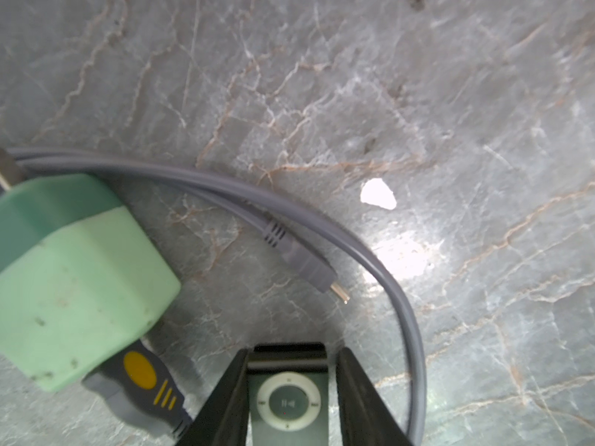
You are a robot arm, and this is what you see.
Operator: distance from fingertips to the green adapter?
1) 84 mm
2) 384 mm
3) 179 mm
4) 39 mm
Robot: 1) 84 mm
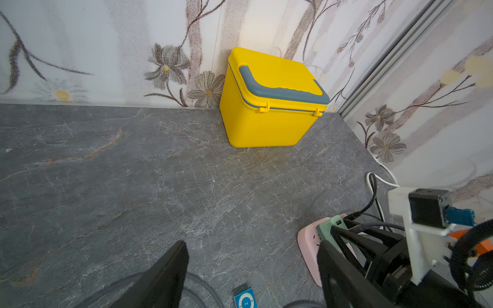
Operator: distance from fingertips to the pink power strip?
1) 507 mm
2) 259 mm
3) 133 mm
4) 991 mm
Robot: 2) 259 mm
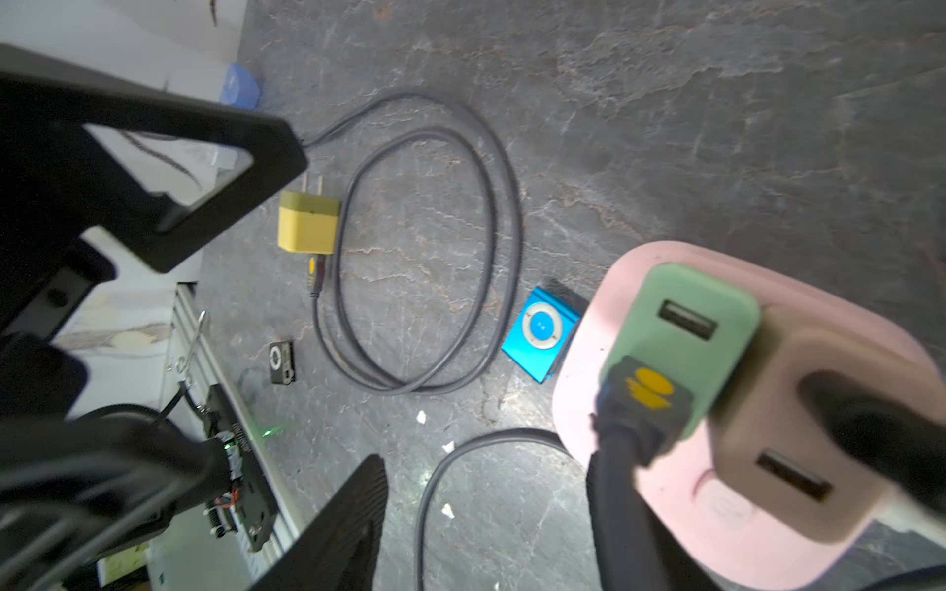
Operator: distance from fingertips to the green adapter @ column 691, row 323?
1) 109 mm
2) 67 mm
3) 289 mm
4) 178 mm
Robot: 2) 67 mm
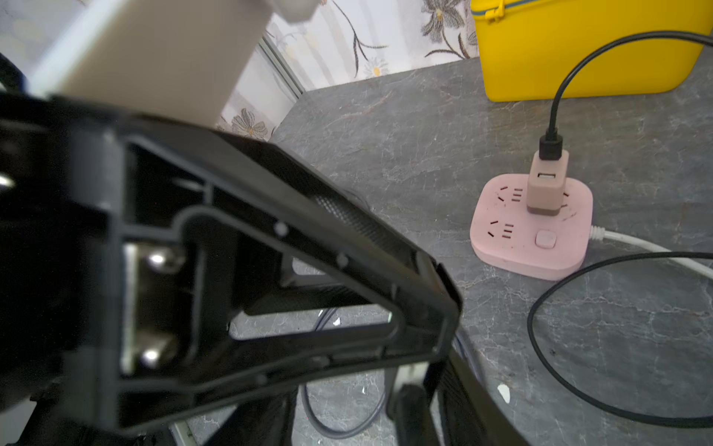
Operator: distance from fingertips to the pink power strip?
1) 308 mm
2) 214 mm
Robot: 2) 214 mm
